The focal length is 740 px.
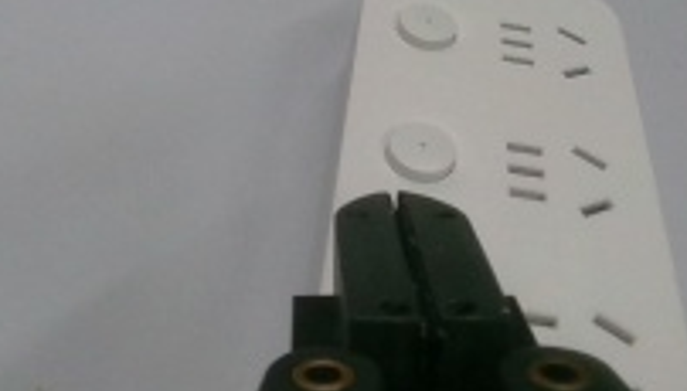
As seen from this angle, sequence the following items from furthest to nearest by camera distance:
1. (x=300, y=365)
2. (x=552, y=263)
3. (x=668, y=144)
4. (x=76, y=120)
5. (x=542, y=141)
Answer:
1. (x=668, y=144)
2. (x=76, y=120)
3. (x=542, y=141)
4. (x=552, y=263)
5. (x=300, y=365)

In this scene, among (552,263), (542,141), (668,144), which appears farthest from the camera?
(668,144)

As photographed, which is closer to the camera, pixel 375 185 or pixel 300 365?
pixel 300 365

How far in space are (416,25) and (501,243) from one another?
0.204 ft

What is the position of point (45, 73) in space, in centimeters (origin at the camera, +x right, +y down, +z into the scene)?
(-8.0, -3.3, 19.6)

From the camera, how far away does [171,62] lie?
205mm

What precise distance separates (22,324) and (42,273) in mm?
13

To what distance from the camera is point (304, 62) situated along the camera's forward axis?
0.213 metres

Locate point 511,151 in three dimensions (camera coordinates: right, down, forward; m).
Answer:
(0.035, -0.009, 0.156)

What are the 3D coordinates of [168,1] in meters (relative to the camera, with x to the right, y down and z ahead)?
(-0.053, -0.058, 0.222)

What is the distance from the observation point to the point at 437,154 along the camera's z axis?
5.91 inches

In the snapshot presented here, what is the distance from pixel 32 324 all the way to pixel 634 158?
132 mm

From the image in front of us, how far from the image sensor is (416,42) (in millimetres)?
173

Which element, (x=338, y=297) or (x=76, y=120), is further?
(x=76, y=120)

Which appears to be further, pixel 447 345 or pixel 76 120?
pixel 76 120

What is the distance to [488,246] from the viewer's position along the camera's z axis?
0.139m

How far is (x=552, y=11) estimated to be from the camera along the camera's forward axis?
0.622 feet

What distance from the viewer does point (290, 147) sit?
0.191 m

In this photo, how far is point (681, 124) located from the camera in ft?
0.712

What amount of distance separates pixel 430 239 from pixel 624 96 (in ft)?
0.330

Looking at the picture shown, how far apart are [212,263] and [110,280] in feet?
0.074

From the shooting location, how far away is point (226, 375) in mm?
148

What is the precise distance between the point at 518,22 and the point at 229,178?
8.1 centimetres
